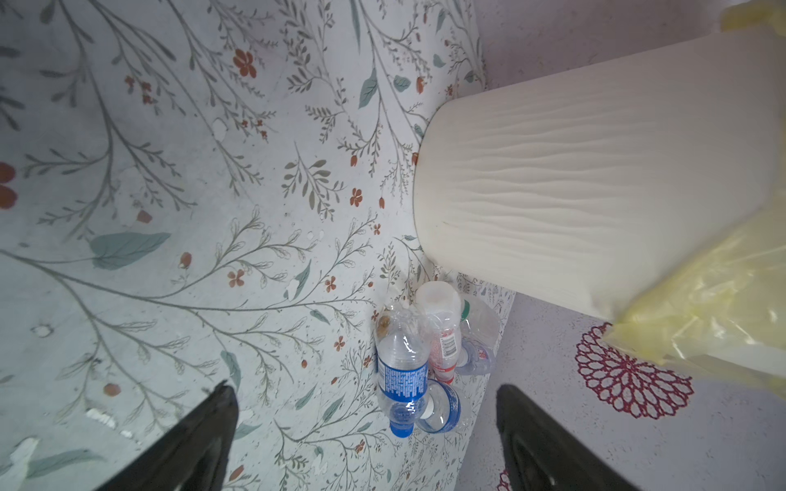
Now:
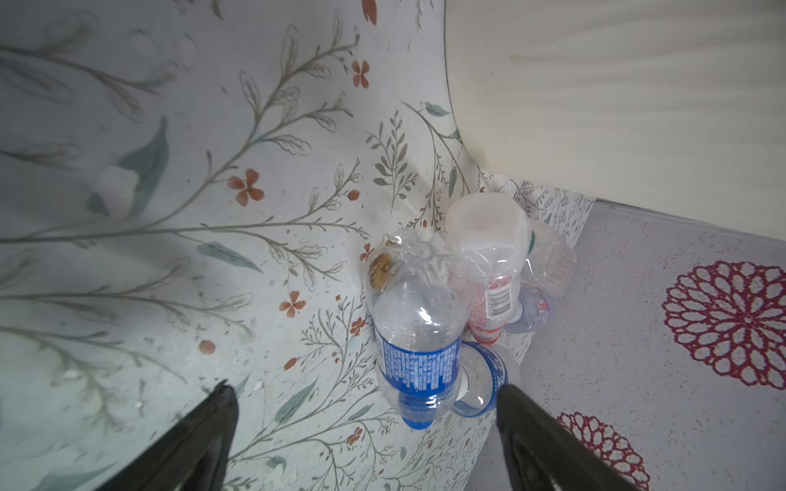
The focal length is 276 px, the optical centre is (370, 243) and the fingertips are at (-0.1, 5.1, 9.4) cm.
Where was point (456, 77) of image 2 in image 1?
[419, 222]
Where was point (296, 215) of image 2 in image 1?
[346, 295]
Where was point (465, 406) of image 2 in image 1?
[429, 426]
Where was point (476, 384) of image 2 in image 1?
[438, 406]
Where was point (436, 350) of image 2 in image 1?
[414, 368]
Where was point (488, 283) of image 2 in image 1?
[441, 333]
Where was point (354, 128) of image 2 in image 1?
[373, 252]
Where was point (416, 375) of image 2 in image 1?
[404, 386]
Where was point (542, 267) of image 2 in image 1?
[476, 325]
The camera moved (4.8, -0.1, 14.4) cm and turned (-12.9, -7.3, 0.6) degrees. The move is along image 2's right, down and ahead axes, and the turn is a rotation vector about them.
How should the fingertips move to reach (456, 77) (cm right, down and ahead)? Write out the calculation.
Match in image 1: (419, 222)
Lens distortion: small, but non-square pixels can throw off triangulation
Estimated depth ≈ 17.1 cm
Right of the camera ≈ 5.4 cm
Down from the camera ≈ -9.7 cm
From the fingertips = (right, down, depth) − fingertips = (5.4, -9.7, 17.1) − (-0.1, 5.1, 9.4) = (5.5, -14.8, 7.7) cm
If I closed now, would that point be between the fingertips? no
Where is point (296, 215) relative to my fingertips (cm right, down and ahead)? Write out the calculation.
Match in image 1: (346, 295)
Lens distortion: small
Corrected for the turn = (346, 295) rotated by (12.9, 7.3, -0.6) degrees = (382, 232)
Shift in x = 382 − 296 = 86 px
Pixels from centre = 382 − 370 = 12 px
Depth = (focal length × move right − pixels from centre × move ahead) ÷ shift = (276 × 4.8 − 12 × 14.4) ÷ 86 = (1324.8 − 172.8) ÷ 86 = 1152 ÷ 86 = 13.4 cm
Right of the camera = (x − centre x) × depth ÷ focal length = (296 − 370) × 13.4 ÷ 276 = -3.6 cm
Down from the camera = (y − centre y) × depth ÷ focal length = (215 − 243) × 13.4 ÷ 276 = -1.4 cm
From the fingertips = (right, down, depth) − fingertips = (-3.6, -1.4, 13.4) − (-0.1, 5.1, 9.4) = (-3.5, -6.5, 4.0) cm
If I closed now, would that point be between the fingertips? no
